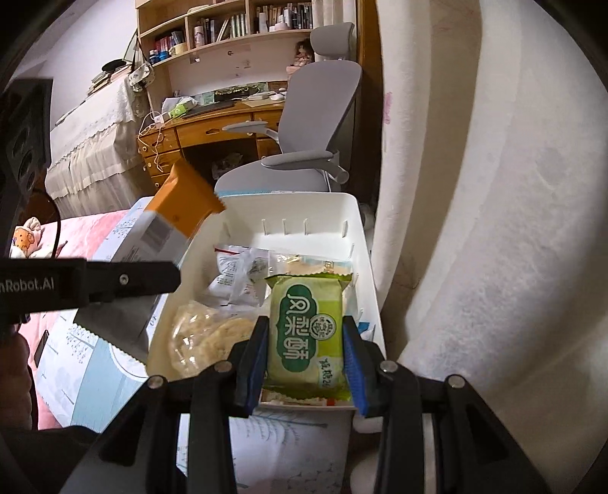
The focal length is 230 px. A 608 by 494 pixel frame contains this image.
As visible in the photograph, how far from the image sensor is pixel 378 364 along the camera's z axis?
76 millimetres

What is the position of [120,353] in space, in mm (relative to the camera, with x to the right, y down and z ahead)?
(-300, 149, 268)

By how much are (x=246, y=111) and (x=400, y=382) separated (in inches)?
50.98

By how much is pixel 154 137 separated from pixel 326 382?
158.5cm

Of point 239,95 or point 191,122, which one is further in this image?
point 239,95

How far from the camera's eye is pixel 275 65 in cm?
115.8

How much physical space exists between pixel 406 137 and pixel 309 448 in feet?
1.016

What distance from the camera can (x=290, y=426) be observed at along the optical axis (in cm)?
21.8

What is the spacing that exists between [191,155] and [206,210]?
4.894 feet

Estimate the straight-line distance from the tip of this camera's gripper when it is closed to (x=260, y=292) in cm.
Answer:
18.8

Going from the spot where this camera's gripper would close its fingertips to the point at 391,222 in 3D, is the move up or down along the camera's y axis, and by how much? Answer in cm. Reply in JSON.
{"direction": "up", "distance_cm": 7.0}

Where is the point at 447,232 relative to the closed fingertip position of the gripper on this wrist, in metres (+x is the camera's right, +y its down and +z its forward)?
(0.123, -0.062, 0.045)

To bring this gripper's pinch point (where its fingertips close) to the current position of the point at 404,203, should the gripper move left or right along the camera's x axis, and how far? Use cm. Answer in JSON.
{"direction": "right", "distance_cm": 7.5}

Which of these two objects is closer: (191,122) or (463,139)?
(463,139)

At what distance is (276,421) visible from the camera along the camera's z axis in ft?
0.731

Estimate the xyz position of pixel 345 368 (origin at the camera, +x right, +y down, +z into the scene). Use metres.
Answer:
(0.018, 0.048, 0.096)

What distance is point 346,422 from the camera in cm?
22.0

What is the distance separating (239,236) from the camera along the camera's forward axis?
42.2 centimetres

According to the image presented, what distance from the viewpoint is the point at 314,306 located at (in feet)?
0.362

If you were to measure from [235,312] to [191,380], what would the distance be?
0.208 m

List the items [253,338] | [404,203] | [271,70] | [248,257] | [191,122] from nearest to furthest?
1. [253,338]
2. [404,203]
3. [248,257]
4. [191,122]
5. [271,70]

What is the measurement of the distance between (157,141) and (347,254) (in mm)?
1419

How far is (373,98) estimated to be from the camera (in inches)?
26.98

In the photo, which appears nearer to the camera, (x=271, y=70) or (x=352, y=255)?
(x=352, y=255)

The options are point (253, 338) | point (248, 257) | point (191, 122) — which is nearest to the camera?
point (253, 338)

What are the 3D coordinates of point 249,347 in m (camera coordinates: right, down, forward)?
(-0.022, 0.035, 0.087)

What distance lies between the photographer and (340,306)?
111 mm
